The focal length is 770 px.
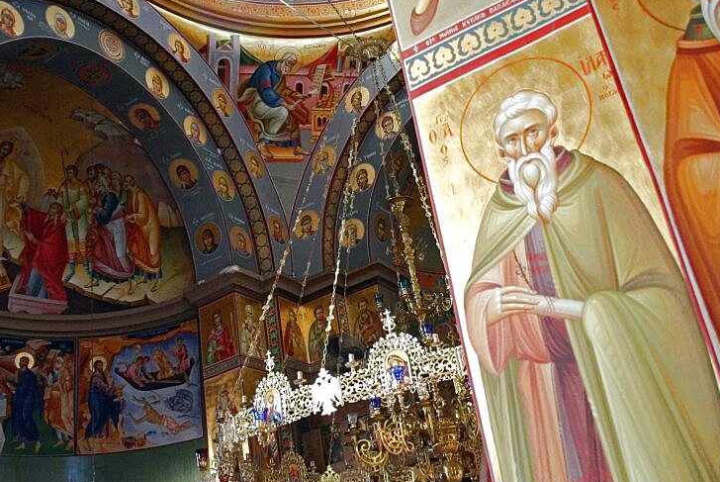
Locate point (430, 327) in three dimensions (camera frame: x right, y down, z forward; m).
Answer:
(0.70, 0.85, 7.66)

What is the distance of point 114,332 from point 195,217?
7.53ft

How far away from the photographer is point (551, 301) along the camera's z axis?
174 inches

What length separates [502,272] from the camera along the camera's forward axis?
4.60 m

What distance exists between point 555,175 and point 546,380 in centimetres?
118

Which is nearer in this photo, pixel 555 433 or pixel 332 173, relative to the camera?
pixel 555 433

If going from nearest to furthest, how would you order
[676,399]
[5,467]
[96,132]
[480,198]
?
[676,399] < [480,198] < [5,467] < [96,132]

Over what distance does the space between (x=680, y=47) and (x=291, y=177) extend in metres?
9.88

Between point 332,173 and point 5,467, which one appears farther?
point 332,173

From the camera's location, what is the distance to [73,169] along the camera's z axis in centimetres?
1294

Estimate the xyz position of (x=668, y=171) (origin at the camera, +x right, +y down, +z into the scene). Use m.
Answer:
(1.66, -0.37, 4.18)

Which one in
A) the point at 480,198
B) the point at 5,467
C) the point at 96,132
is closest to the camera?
the point at 480,198

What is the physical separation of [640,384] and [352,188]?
987cm

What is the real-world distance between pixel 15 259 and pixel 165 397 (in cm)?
324

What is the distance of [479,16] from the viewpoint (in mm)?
5048

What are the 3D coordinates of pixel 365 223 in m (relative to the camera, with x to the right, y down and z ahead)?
(0.09, -0.32, 13.55)

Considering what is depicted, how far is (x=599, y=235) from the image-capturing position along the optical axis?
4352mm

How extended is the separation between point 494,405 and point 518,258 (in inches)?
33.8

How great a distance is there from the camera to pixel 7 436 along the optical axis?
11081 millimetres

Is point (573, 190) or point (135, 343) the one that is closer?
point (573, 190)

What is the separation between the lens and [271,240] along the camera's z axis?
42.5 feet

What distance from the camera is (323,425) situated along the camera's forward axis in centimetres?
1212

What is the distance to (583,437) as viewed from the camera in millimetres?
4138
